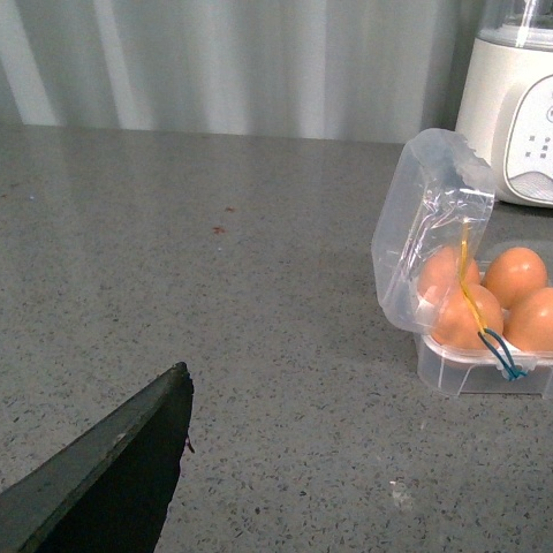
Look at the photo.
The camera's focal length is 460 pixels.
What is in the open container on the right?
Brown eggs
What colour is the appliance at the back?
The appliance is white or cream.
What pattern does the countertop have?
It has a fine speckled pattern.
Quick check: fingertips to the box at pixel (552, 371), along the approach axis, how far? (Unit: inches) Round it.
5
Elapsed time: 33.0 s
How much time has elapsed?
33.0 s
